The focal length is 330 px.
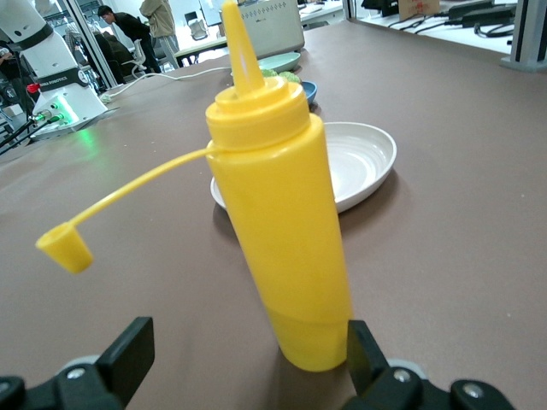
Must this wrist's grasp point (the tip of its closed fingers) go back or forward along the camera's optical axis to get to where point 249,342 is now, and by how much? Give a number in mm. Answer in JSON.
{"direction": "forward", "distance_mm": 48}

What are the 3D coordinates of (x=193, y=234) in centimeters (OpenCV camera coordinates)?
(-8.3, 2.8, 33.5)

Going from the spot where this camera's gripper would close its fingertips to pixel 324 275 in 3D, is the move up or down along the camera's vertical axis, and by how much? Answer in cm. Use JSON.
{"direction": "up", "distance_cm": 3.0}

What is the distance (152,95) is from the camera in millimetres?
1100

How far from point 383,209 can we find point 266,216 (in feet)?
0.638

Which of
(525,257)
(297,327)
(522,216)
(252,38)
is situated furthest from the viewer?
(252,38)

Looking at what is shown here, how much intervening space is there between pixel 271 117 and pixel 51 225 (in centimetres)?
44.9

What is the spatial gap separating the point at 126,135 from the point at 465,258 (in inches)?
28.44

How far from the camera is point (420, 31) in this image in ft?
3.002

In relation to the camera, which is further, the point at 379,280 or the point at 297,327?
the point at 379,280

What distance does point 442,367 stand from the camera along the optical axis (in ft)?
0.557

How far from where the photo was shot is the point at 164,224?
1.208ft

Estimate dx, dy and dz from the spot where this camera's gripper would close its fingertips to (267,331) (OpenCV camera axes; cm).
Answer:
(0.5, 2.2, 5.2)

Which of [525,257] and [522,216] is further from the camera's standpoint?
[522,216]

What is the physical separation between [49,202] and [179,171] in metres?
0.216

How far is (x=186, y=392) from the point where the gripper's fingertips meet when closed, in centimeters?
7.2

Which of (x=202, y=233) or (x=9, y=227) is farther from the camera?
(x=9, y=227)

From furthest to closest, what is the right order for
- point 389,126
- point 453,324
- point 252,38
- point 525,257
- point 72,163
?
point 252,38
point 72,163
point 389,126
point 525,257
point 453,324

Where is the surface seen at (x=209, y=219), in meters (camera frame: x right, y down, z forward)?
(-0.070, 0.014, 0.353)

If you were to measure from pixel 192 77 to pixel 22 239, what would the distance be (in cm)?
93.4

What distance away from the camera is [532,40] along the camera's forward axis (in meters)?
0.463

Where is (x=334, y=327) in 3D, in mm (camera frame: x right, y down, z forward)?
(29, 59, 160)

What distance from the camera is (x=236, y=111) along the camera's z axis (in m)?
0.109

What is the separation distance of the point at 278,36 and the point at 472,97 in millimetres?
779

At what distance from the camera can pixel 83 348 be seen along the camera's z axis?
24.3 centimetres

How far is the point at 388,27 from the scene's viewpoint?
42.36 inches

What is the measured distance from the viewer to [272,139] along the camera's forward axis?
109 mm
